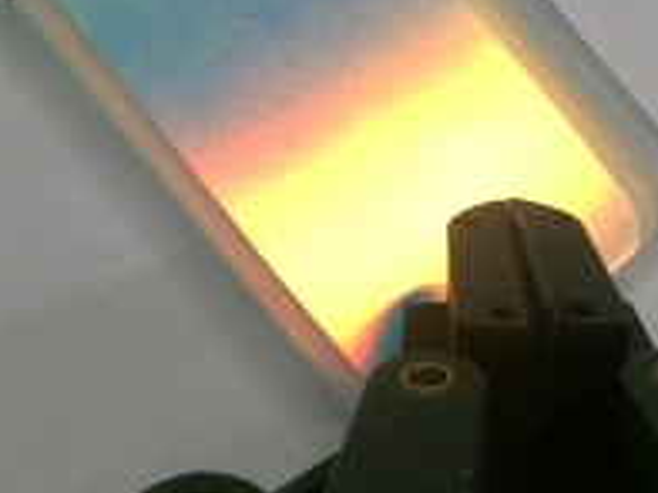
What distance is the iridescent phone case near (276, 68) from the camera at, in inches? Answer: It's roughly 4.9 inches from the lens.
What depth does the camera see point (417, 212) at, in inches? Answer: I'd say 4.7 inches.
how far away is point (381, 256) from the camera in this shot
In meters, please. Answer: Point (381, 256) sits about 0.116 meters away.
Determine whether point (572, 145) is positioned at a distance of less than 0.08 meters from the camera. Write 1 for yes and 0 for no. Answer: 0
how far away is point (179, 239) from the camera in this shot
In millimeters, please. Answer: Close to 112 millimeters.
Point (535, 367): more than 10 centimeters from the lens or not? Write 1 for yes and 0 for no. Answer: 0
